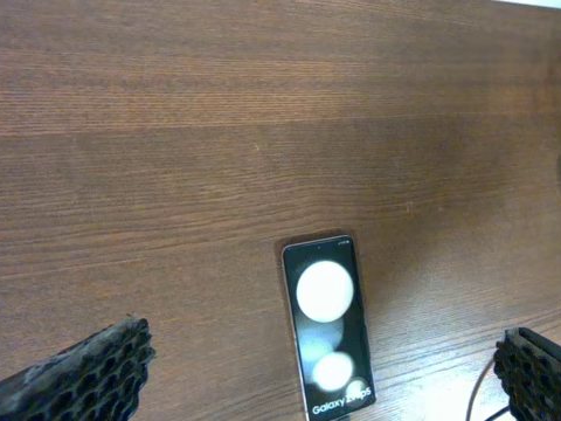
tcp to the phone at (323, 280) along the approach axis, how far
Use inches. 8.6
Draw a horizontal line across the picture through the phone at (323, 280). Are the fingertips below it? yes
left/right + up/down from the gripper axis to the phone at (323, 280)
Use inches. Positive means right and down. (-0.3, 5.5)
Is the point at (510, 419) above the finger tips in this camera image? no
